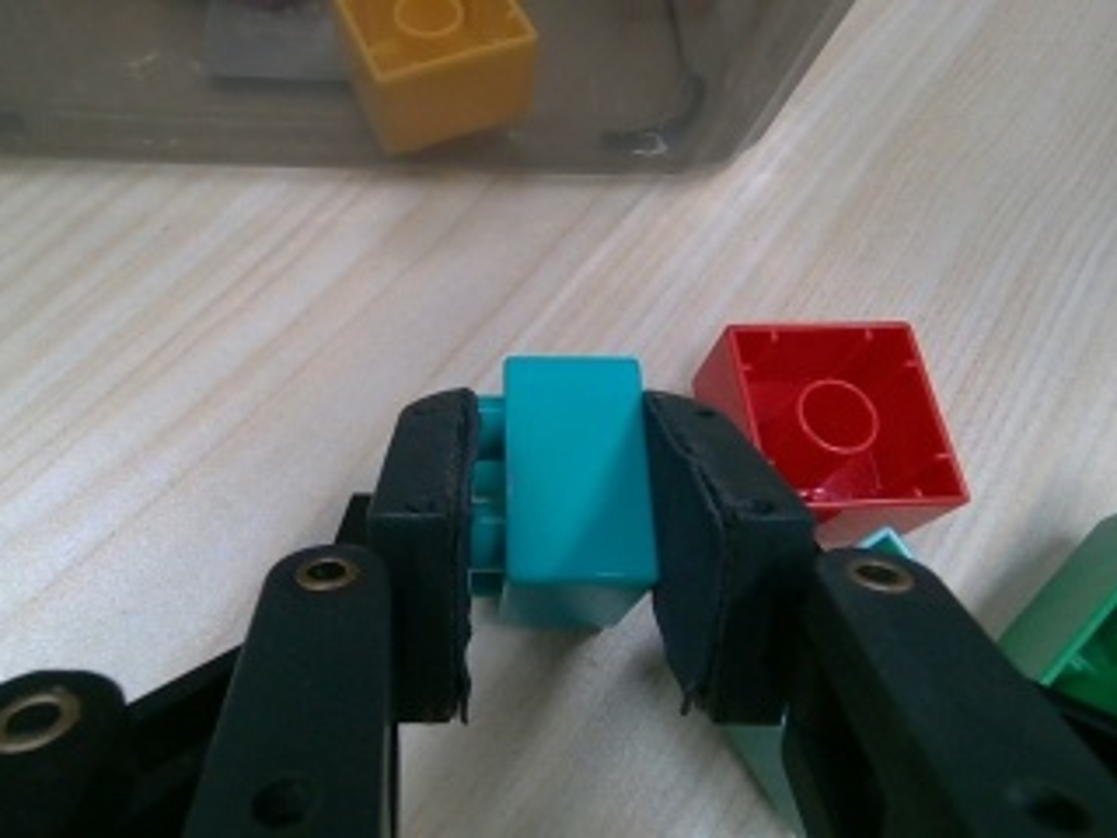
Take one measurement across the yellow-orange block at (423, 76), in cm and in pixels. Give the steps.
Actual span ≈ 3.2 cm
Edge pixels: (354, 76), (532, 76)
Span in pixels = 532 - 354 = 178 px
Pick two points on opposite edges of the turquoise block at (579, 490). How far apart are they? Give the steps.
Actual span ≈ 1.7 cm
Edge pixels: (503, 496), (646, 486)
Span in pixels = √((646 - 503)² + (496 - 486)²) = 143 px
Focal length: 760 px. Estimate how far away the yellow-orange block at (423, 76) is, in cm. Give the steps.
Distance = focal length · actual span / span in pixels = 760 · 3.2 / 178 = 13.7 cm
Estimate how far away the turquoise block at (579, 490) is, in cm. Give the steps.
Distance = focal length · actual span / span in pixels = 760 · 1.7 / 143 = 9.0 cm
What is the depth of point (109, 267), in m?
0.15
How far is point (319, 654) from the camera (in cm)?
6.1
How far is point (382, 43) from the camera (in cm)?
12.9
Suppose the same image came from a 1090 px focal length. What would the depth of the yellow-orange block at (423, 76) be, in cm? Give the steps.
Distance = focal length · actual span / span in pixels = 1090 · 3.2 / 178 = 19.6 cm
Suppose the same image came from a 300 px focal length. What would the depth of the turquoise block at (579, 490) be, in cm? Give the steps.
Distance = focal length · actual span / span in pixels = 300 · 1.7 / 143 = 3.6 cm
